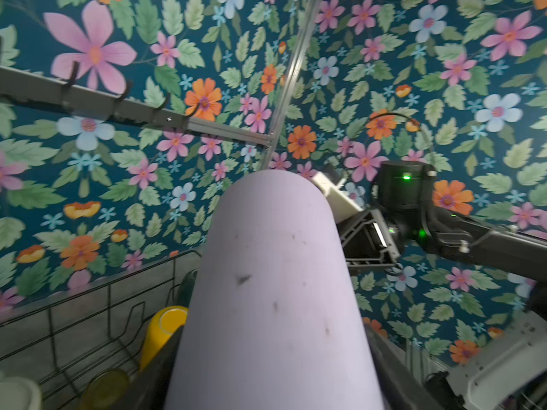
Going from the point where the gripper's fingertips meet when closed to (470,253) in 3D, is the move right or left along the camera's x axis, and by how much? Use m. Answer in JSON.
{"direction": "right", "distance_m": 0.277}

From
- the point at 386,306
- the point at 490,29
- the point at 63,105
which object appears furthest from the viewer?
the point at 386,306

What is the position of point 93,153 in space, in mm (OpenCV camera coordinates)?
(-356, -96, 466)

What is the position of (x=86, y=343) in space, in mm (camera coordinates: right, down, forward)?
(-344, 240, 429)

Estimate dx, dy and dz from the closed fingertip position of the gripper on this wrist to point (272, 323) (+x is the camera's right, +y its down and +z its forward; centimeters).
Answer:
(-0.3, -1.8, -2.6)

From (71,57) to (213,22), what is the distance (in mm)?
301

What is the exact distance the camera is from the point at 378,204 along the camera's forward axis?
337 millimetres

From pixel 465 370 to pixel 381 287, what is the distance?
0.38 metres

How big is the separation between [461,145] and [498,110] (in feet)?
0.35

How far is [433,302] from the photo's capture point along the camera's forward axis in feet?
2.33

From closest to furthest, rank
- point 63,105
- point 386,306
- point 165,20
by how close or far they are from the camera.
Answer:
point 63,105
point 165,20
point 386,306

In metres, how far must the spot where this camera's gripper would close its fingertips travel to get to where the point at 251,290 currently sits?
0.03

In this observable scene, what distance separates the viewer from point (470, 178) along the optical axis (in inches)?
25.12

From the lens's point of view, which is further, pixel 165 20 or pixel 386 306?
pixel 386 306

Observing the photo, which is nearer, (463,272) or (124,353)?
(124,353)

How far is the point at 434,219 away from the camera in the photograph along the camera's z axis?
1.052 feet

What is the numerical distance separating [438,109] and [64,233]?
38.72 inches

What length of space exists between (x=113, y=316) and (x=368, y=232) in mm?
542

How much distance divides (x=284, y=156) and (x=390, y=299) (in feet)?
2.06

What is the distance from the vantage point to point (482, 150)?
617 millimetres

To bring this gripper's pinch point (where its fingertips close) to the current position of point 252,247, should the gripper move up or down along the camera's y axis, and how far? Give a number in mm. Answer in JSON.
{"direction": "up", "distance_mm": 35}

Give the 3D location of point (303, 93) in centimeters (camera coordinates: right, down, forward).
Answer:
(11.5, -39.6, 87.0)

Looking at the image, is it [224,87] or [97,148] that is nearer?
[97,148]

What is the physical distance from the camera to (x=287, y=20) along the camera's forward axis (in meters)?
0.72

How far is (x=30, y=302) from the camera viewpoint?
0.47m

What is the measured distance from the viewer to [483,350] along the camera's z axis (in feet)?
1.32

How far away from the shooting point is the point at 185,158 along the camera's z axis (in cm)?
64.4
